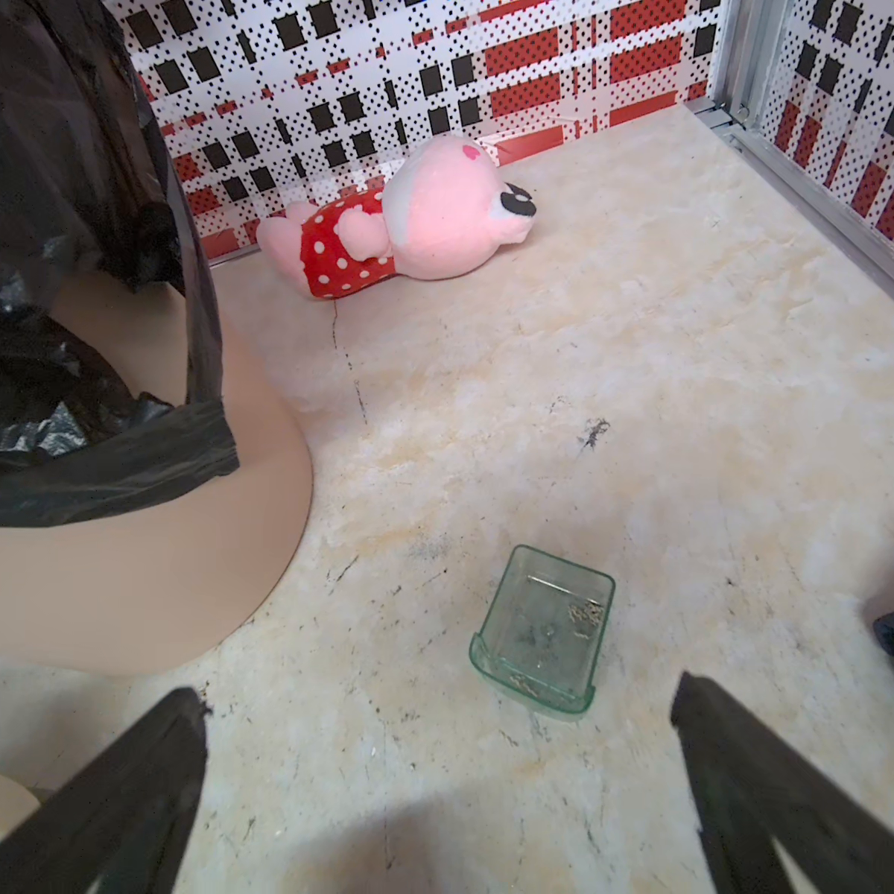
How far to the side of the end effector does the translucent green tray at (x=537, y=641) lie? Answer: Right by 5.1 centimeters.
How far ahead along the tool axis is the translucent green tray at (x=537, y=641) from the TCP? Answer: About 12.5 centimeters.
